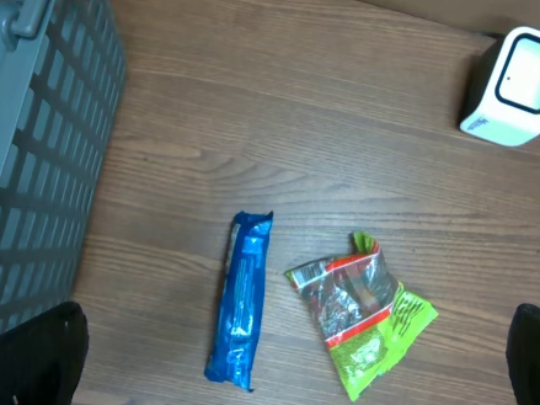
When the green packet at pixel (x=370, y=316) is dragged toward the photo's centre, which side of it leads, right or left?
Left.
In a horizontally flipped copy of this photo, which side of the green packet at pixel (x=370, y=316) would the blue packet at pixel (x=231, y=360) be on: left or right?
Right.
